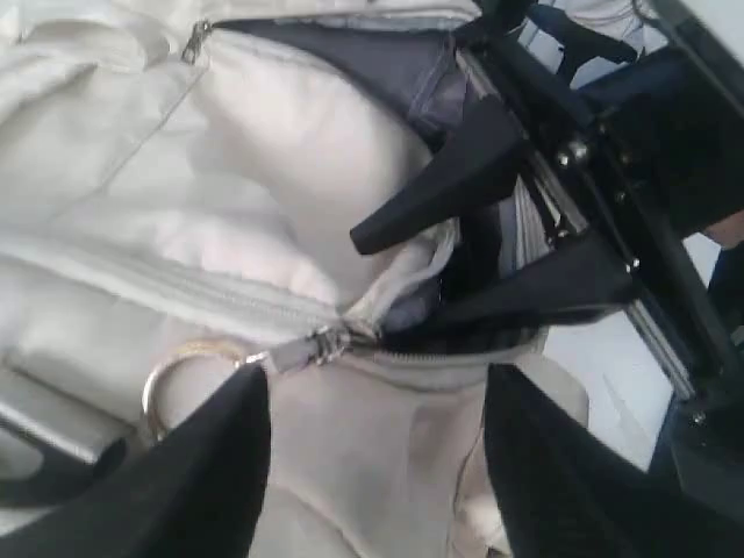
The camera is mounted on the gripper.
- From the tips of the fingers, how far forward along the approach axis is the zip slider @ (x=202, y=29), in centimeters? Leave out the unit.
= 33.2
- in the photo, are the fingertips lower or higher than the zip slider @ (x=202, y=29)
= lower
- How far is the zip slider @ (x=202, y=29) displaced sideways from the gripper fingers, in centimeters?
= left 11.9
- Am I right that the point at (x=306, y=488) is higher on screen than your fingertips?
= no
